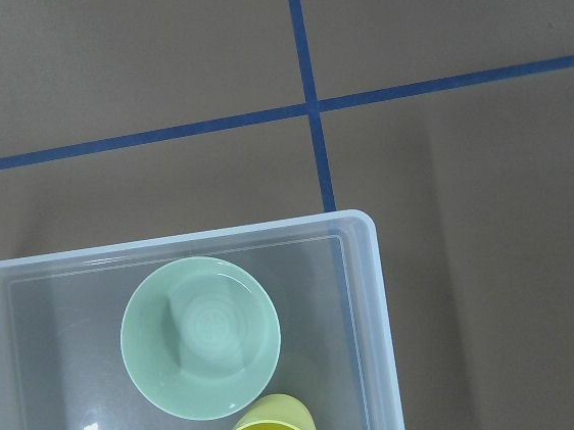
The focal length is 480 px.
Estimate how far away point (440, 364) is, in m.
0.381
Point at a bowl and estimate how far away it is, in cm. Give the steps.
Pixel: (201, 329)
Edge pixels: (200, 256), (200, 419)
Span in pixels = 419 - 256 = 163 px
True span: about 12.3 cm
Depth = focal length * true span / span in pixels = 480 * 12.3 / 163 = 36.2 cm
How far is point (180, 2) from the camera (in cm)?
40.7
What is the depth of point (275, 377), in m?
0.388
